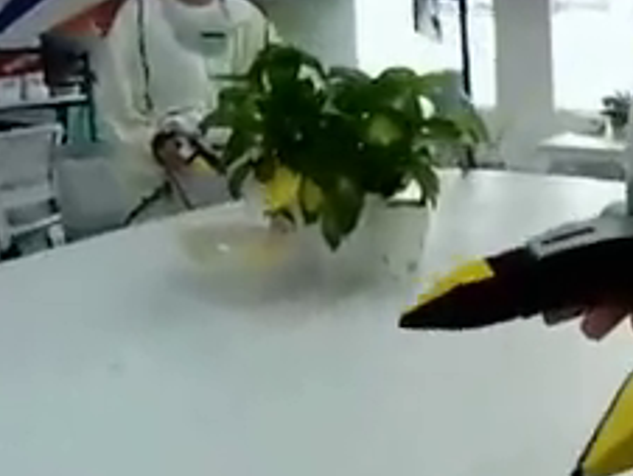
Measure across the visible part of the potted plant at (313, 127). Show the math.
Actual span ≈ 32.8 cm
Edge pixels: (230, 82), (439, 195)
Span in pixels = sqrt((439 - 230)^2 + (195 - 82)^2) = 238 px
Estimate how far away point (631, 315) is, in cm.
24.9
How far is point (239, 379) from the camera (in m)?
0.55
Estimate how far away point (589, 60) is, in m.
4.84
